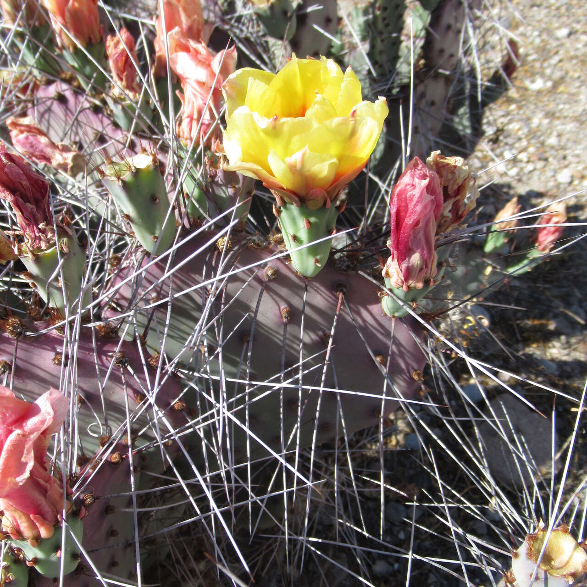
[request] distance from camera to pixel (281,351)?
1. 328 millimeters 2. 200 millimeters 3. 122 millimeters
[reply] 1
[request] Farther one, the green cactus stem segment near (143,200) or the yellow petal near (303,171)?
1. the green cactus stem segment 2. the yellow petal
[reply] 1
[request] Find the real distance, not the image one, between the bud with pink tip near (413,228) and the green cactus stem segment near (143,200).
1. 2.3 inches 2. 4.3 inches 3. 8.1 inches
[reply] 2
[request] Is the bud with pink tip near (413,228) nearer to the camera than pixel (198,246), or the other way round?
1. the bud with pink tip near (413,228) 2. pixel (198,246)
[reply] 1
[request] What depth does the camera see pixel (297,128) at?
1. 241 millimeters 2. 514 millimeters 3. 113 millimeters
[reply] 1
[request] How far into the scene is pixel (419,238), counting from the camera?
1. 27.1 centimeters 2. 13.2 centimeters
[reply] 1
